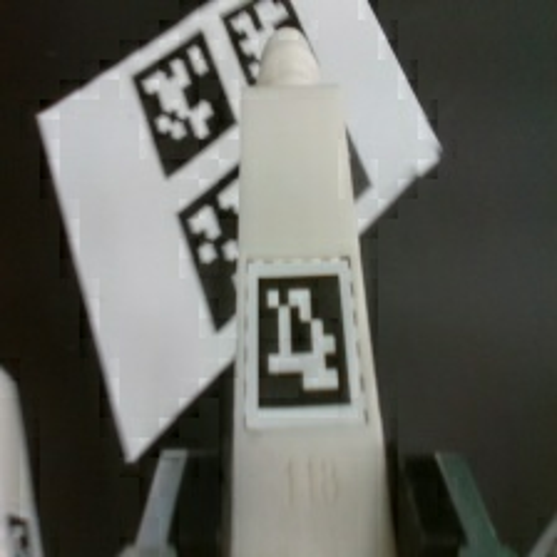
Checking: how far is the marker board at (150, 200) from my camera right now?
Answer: Somewhere near 8.8 inches.
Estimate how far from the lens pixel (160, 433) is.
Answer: Pixel (160, 433) sits about 7.6 inches away.
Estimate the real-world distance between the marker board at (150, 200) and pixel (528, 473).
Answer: Roughly 8.8 inches.
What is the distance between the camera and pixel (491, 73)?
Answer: Maybe 11.1 inches.
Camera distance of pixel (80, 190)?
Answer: Maybe 8.6 inches.
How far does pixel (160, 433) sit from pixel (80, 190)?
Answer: Close to 3.6 inches.
